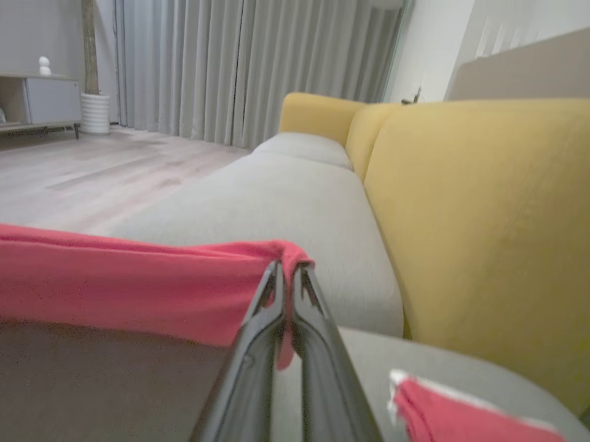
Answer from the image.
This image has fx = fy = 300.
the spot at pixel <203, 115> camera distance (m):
3.51
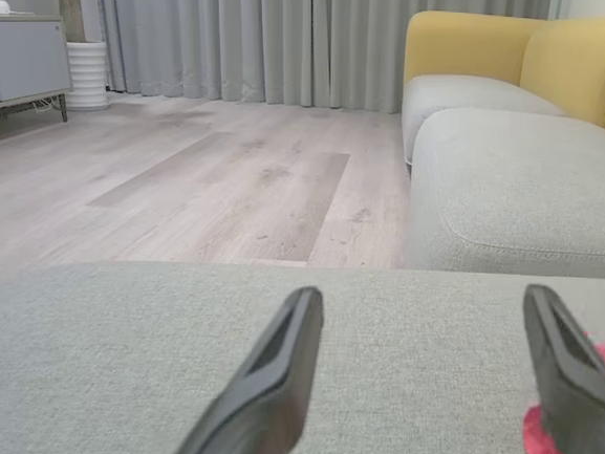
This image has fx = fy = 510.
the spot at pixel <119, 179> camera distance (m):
1.96
